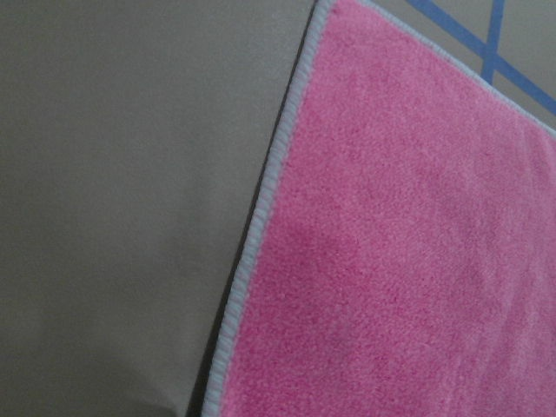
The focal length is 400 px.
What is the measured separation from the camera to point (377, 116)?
18.8 centimetres

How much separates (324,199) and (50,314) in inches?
4.31

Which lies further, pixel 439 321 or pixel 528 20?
pixel 528 20

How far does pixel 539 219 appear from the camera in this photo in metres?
0.236

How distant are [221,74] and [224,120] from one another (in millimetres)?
18

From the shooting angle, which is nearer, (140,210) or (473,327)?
(140,210)

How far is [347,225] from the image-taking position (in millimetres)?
178

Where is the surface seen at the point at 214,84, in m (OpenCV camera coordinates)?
(-0.025, -0.048, 0.155)

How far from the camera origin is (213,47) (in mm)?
156

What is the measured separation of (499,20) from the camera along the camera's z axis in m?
0.235

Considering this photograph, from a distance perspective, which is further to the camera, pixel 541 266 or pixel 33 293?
pixel 541 266

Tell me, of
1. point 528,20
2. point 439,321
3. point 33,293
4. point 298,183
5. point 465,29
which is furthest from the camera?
point 528,20

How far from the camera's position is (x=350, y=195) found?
0.588 feet

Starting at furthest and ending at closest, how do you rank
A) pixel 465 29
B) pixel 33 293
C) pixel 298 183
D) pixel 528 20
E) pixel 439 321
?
pixel 528 20, pixel 465 29, pixel 439 321, pixel 298 183, pixel 33 293

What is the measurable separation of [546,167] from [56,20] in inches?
10.29

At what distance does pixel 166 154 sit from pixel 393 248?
0.110 metres

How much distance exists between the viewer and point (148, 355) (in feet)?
0.460

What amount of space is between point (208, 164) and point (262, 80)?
4.2 centimetres

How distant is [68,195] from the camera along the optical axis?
131 mm

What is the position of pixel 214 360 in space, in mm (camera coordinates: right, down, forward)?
(-24, 56, 149)

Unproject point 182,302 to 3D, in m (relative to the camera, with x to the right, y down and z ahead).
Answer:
(-0.035, 0.034, 0.146)

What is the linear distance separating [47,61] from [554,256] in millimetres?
276

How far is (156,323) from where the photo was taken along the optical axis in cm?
14.2
